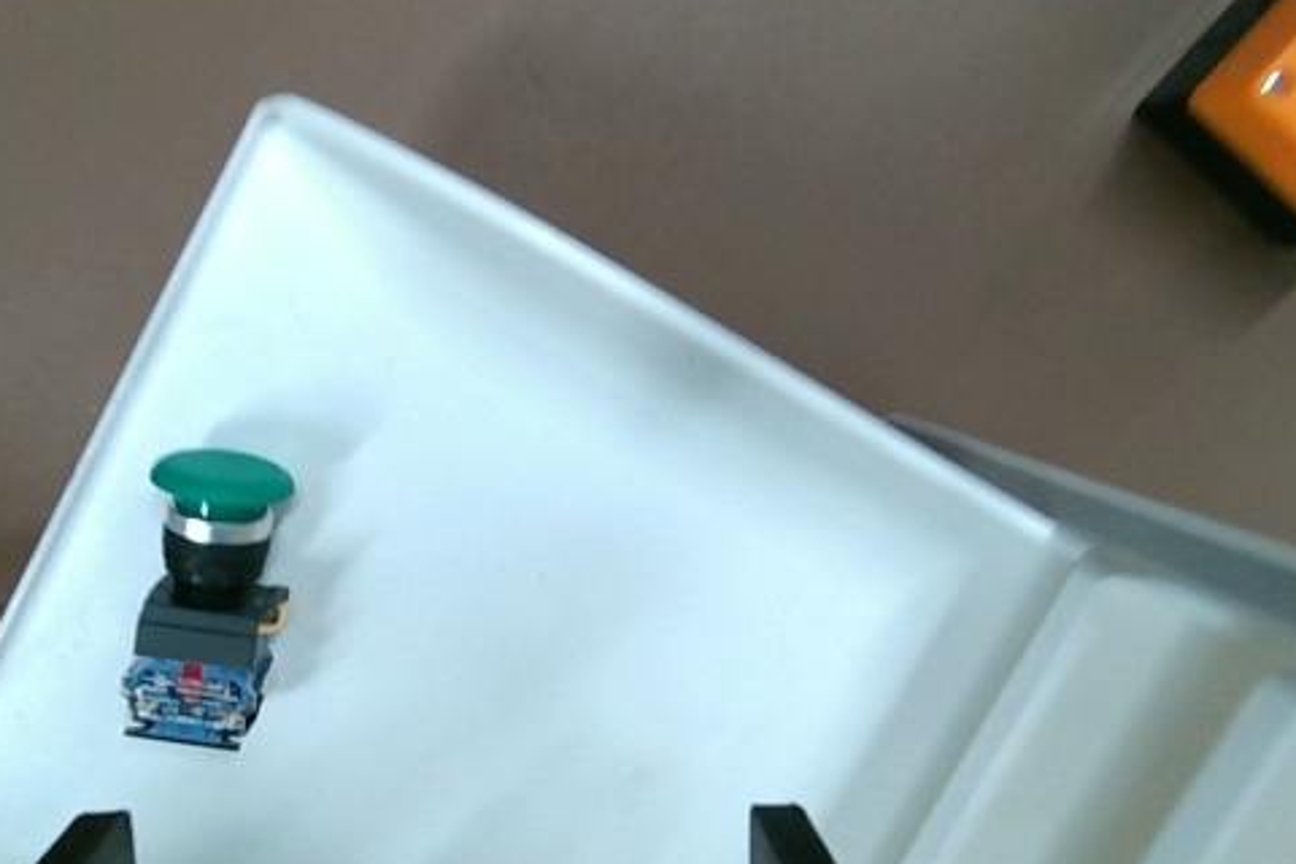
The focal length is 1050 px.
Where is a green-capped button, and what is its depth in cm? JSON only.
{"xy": [214, 484], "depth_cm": 26.1}
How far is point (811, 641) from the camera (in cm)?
30.8
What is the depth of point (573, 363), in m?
0.284
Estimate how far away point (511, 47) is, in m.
0.370
